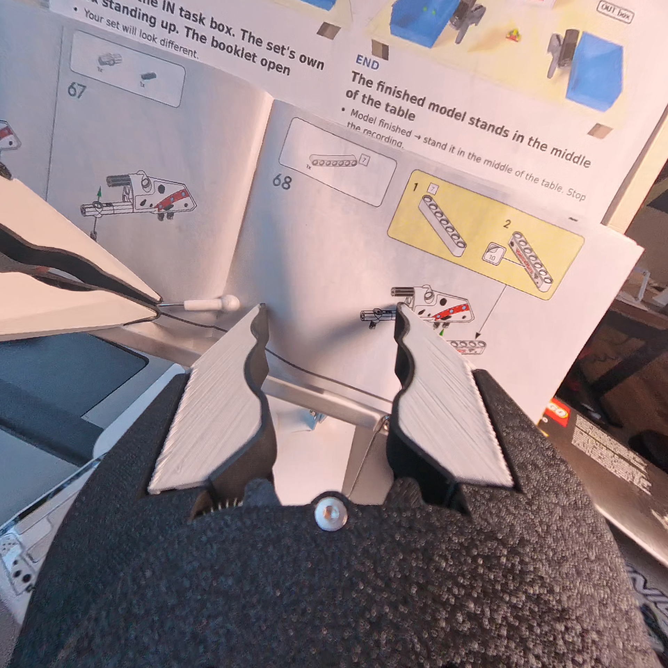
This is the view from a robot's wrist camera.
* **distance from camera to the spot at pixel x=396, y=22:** 4.9 in
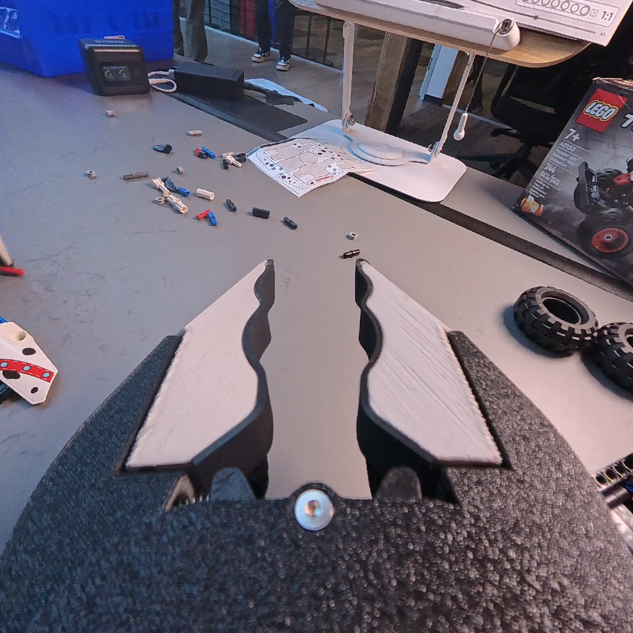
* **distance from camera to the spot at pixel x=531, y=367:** 9.5 in
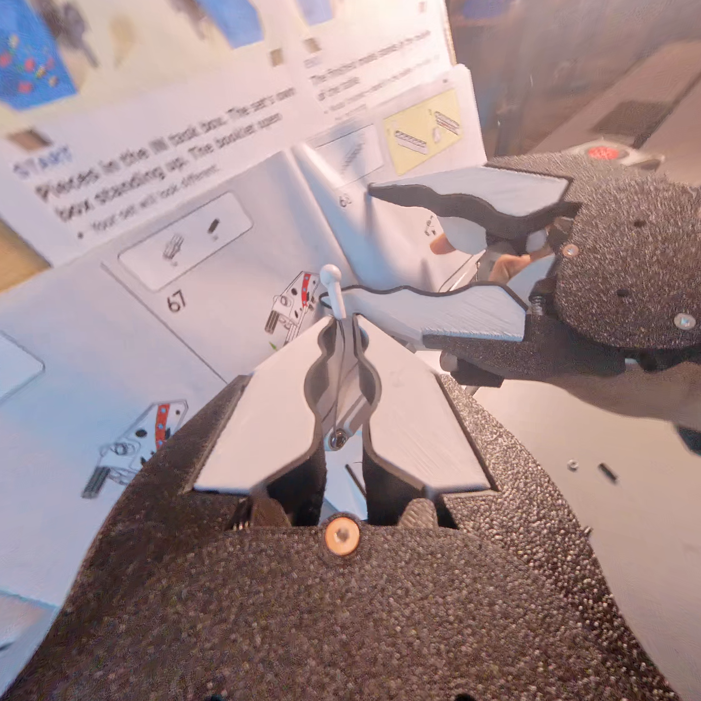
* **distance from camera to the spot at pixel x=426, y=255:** 8.4 in
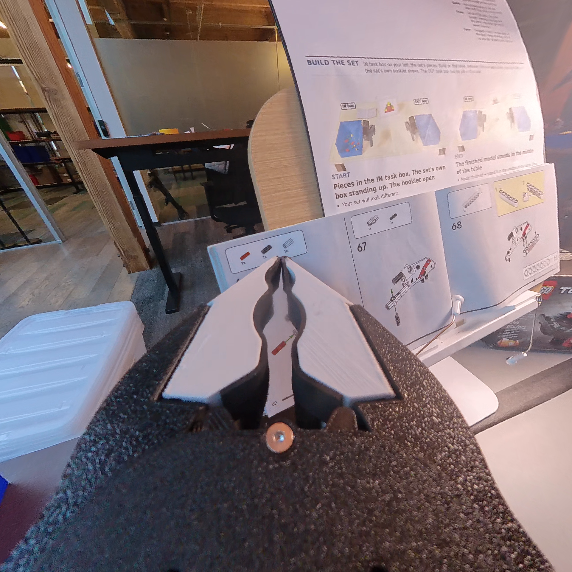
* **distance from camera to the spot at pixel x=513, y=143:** 9.6 in
